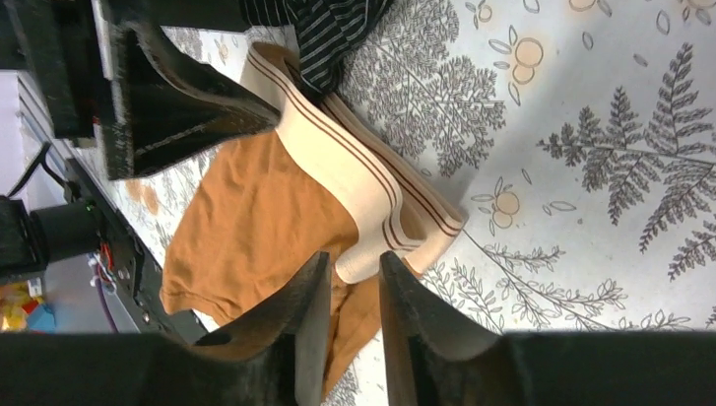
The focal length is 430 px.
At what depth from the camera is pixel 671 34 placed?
13.4cm

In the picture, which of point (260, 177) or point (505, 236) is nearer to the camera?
point (505, 236)

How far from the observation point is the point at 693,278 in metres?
0.143

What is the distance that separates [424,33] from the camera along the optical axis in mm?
189

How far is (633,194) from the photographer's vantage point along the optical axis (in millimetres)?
150

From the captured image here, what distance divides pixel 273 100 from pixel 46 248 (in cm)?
37.7

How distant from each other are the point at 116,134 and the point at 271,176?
0.093 metres

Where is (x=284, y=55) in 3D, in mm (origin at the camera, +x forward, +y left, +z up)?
(224, 39, 77)

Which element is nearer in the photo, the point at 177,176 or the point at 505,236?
the point at 505,236

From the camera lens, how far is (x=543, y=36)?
0.520ft

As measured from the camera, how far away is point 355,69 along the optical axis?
8.60 inches

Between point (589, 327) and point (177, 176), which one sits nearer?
point (589, 327)

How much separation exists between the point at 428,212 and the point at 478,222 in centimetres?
2.3

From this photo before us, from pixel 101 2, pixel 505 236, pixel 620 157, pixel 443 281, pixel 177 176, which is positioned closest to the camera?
pixel 101 2

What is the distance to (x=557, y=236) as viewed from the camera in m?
0.170

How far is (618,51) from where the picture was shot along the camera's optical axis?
0.144 meters

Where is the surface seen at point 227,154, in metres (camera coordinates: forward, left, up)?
(0.272, 0.083, 0.031)

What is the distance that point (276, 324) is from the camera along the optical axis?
0.083 m

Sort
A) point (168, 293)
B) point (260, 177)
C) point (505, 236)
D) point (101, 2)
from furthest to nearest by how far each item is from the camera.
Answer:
point (168, 293) → point (260, 177) → point (505, 236) → point (101, 2)

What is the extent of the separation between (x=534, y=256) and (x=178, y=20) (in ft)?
0.713

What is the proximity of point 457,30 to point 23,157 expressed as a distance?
79.3cm

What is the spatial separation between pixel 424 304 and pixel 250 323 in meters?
0.038

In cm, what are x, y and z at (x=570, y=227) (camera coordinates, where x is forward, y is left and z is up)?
(16.6, -8.3, -0.9)
